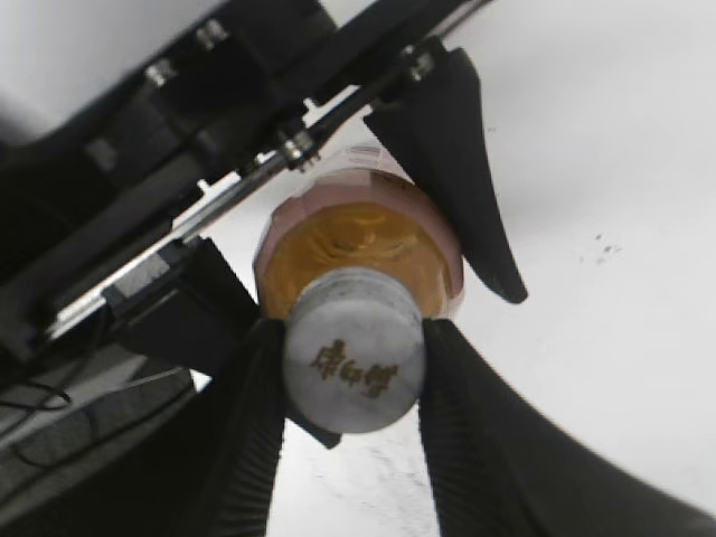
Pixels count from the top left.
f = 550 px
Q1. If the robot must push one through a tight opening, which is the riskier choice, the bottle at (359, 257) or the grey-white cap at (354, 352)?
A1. The bottle.

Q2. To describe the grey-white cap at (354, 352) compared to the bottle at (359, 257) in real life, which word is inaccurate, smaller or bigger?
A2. Bigger.

